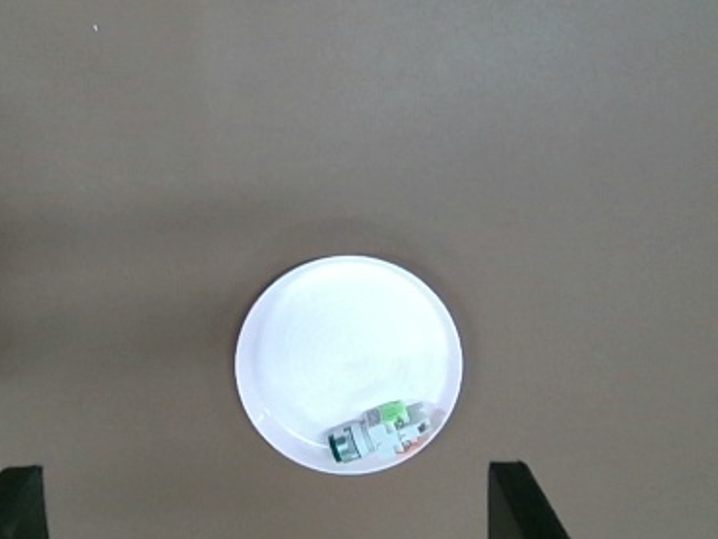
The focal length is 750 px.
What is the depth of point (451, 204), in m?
0.609
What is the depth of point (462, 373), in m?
0.626
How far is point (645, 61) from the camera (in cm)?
59.3
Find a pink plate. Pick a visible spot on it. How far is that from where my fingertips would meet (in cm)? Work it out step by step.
Where the fingertips would meet: pixel (267, 477), depth ≈ 16.4 cm
Pink plate: pixel (350, 361), depth ≈ 61.9 cm
Ahead = object depth − fingertip depth = 61.9 − 16.4 = 45.5 cm
Right of the fingertips ≈ 3.8 cm
Down from the fingertips ≈ 6.9 cm
Total distance = √(ahead² + right² + down²) = √(45.5² + 3.8² + 6.9²) = 46.2 cm
